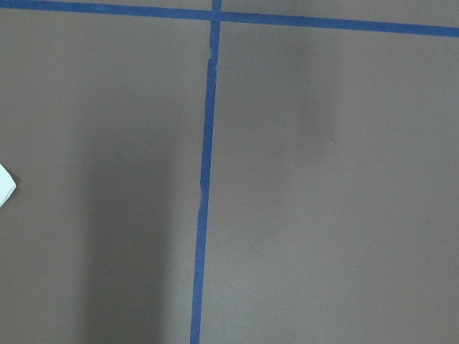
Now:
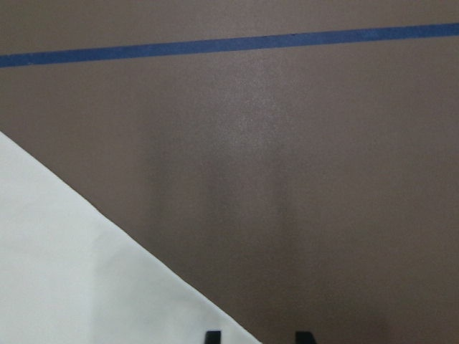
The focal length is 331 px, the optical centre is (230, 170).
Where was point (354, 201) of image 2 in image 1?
[68, 113]
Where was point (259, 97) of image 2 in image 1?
[28, 44]
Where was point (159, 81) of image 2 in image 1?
out of view
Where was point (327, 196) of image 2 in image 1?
[55, 108]
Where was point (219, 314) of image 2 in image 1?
out of view
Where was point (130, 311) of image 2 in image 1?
out of view
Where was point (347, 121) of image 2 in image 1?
[75, 66]
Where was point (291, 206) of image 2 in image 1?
[36, 111]
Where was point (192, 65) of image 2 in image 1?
out of view
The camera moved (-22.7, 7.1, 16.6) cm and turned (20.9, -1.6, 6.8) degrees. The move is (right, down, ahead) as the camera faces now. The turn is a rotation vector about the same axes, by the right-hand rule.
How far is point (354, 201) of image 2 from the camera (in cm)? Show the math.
Match in image 1: (68, 113)
Lens distortion: small
Without the rotation = (68, 113) rotated by (-20.9, 1.6, -6.8) degrees = (79, 254)
Shift in x = 79 - 354 = -275 px
Pixels from centre = 79 - 230 = -151 px
Depth = (focal length * move right - pixels from centre * move ahead) / shift = (331 * (-22.7) - (-151) * 16.6) / (-275) = (-7513.7 - (-2506.6)) / (-275) = -5007.1 / (-275) = 18.2 cm
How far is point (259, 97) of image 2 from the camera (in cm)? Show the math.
Match in image 1: (28, 44)
Lens distortion: small
Without the rotation = (28, 44) rotated by (-20.9, 1.6, -6.8) degrees = (45, 193)
Shift in x = 45 - 259 = -214 px
Pixels from centre = 45 - 230 = -185 px
Depth = (focal length * move right - pixels from centre * move ahead) / shift = (331 * (-22.7) - (-185) * 16.6) / (-214) = (-7513.7 - (-3071)) / (-214) = -4442.7 / (-214) = 20.8 cm
